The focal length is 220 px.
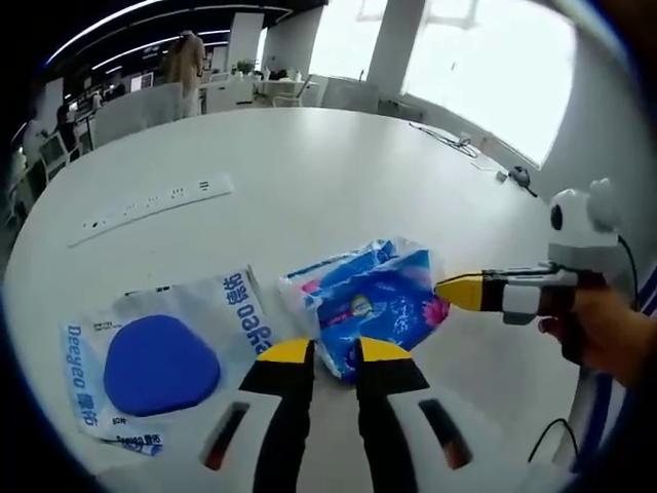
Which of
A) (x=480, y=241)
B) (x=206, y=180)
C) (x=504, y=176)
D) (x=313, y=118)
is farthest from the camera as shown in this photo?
(x=504, y=176)

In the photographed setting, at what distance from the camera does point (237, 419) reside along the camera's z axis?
1.88 inches

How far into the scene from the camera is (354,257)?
0.701 feet

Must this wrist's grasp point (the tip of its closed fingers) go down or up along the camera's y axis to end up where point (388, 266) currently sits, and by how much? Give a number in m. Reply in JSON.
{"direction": "up", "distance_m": 0.031}

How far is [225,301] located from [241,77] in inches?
126.75

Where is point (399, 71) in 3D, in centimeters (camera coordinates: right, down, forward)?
(77.2, -204.1, 185.9)

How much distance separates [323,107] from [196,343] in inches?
76.51

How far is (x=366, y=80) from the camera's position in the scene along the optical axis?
7.527 ft

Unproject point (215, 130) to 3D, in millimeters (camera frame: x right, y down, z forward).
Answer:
(-313, -298, 449)

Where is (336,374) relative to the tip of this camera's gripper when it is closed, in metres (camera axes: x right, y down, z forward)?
(0.004, 0.037, 0.003)

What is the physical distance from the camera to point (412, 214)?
0.309 metres

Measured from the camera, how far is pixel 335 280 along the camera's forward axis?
0.191 meters

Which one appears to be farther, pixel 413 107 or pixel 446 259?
pixel 413 107

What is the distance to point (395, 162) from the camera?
1.513 ft

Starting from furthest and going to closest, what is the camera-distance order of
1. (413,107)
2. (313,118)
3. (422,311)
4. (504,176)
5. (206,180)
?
(413,107) > (504,176) > (313,118) > (206,180) > (422,311)

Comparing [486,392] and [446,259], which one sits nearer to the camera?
[486,392]

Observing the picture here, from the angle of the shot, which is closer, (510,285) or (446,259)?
(510,285)

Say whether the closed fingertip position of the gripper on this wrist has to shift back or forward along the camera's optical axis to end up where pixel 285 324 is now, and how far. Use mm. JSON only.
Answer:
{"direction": "forward", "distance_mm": 30}

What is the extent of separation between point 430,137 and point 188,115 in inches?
96.46

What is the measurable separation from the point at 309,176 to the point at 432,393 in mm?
326

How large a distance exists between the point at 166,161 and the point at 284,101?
2.347m

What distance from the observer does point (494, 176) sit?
2.373ft

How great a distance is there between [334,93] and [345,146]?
151.8 cm

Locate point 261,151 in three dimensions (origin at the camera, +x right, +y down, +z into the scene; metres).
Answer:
(-0.141, -0.180, 0.374)

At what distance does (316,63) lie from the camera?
2.982 meters

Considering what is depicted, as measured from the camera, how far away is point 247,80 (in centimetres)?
212.9

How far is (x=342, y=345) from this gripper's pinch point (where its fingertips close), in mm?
27
